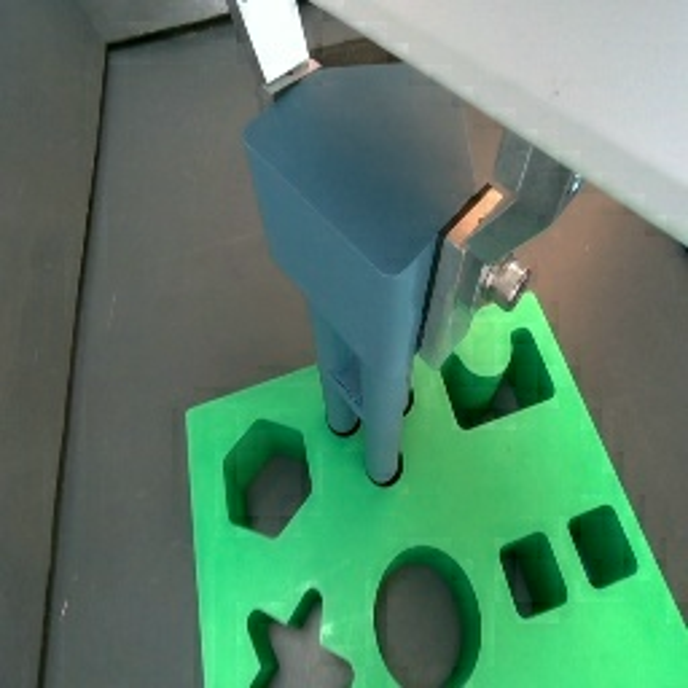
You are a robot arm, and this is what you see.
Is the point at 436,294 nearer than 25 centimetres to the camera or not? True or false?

true

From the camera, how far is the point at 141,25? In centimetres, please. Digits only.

48

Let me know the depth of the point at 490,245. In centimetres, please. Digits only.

11

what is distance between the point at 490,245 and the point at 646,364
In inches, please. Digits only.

11

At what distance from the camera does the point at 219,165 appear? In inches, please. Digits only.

16

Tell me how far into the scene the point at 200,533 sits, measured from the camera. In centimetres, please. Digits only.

23

